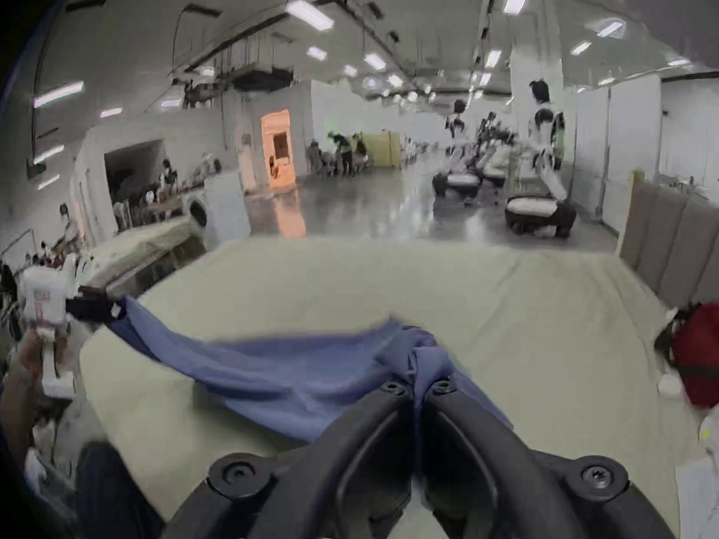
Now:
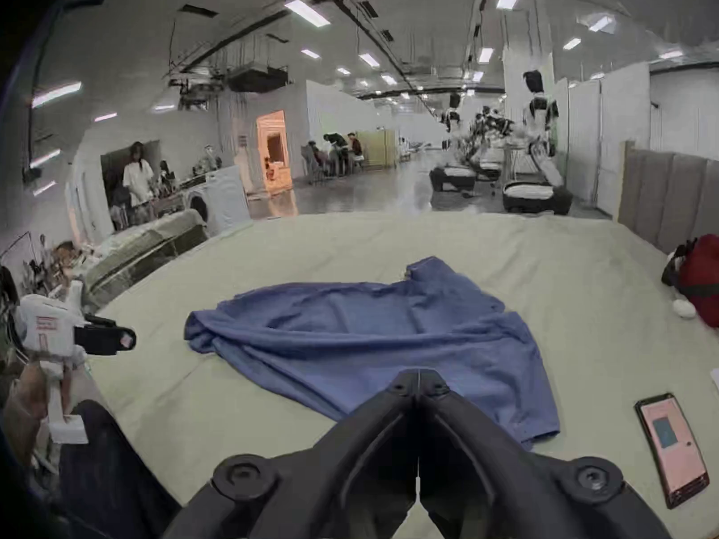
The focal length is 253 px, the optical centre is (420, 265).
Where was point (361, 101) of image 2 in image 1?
[367, 100]
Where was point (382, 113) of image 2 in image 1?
[389, 112]
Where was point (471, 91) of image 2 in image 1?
[478, 93]
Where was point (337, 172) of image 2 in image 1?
[341, 173]
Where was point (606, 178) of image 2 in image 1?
[613, 191]
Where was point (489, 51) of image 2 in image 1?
[497, 54]
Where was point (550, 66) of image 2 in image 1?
[559, 71]
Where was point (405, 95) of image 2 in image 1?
[412, 95]
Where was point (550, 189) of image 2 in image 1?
[553, 204]
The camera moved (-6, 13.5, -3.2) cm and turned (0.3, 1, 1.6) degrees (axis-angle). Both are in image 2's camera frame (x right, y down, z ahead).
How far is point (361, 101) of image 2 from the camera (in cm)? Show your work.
Match in image 1: (367, 100)
Lens distortion: too large to triangulate
Estimated depth: about 649.1 cm
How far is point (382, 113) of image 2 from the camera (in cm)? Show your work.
Match in image 1: (389, 112)
Lens distortion: too large to triangulate
Estimated depth: about 670.8 cm
